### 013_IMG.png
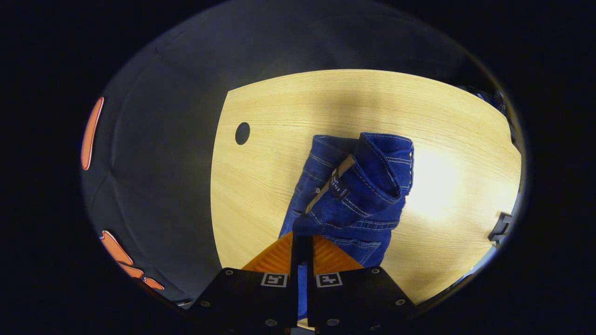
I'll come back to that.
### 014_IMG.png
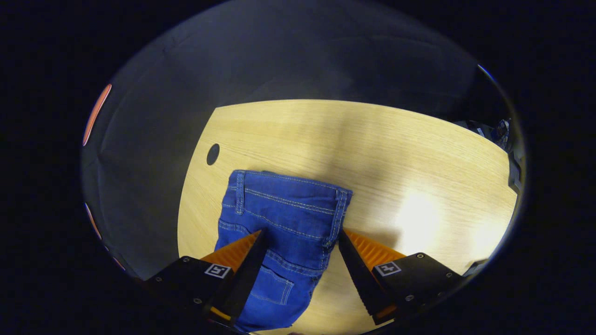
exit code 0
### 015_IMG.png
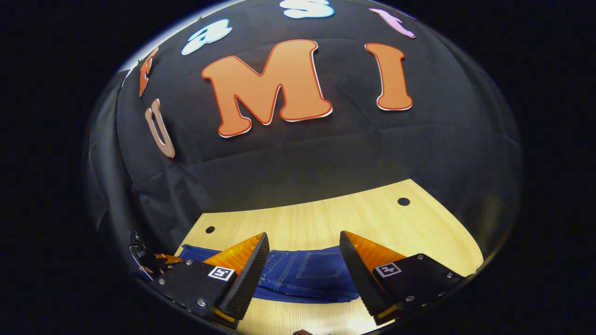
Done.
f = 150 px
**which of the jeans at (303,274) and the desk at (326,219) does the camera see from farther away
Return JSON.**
{"estimate": "desk"}

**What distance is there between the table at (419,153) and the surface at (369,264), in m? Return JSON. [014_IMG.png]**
{"estimate_m": 0.139}

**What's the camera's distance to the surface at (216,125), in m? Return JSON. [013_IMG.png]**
{"estimate_m": 0.315}

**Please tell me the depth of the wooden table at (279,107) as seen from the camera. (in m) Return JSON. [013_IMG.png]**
{"estimate_m": 0.255}

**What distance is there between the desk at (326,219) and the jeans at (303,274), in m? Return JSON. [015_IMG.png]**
{"estimate_m": 0.243}

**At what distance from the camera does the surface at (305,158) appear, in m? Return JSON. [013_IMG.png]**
{"estimate_m": 0.231}

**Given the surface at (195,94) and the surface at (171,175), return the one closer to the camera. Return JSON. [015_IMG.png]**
{"estimate": "surface at (195,94)"}

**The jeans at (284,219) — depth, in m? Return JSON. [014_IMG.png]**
{"estimate_m": 0.150}

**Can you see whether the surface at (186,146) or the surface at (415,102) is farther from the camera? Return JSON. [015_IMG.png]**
{"estimate": "surface at (186,146)"}

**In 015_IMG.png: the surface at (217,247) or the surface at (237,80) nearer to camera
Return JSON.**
{"estimate": "surface at (237,80)"}

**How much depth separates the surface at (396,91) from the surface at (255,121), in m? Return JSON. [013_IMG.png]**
{"estimate_m": 0.138}

